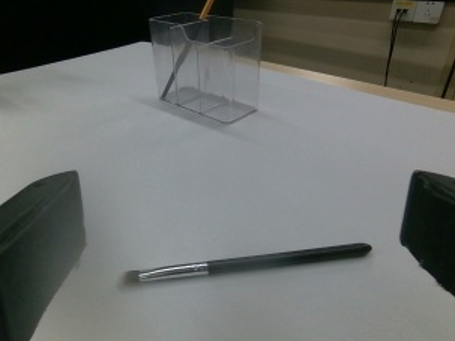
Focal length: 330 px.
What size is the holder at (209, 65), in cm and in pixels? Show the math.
Actual span ≈ 11.9 cm
Edges: (202, 115), (206, 17)
Span in the image = √((206 − 202)² + (115 − 17)²) = 98 px
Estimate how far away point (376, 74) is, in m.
1.443
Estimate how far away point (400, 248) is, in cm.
20.6
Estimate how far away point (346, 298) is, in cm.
17.8
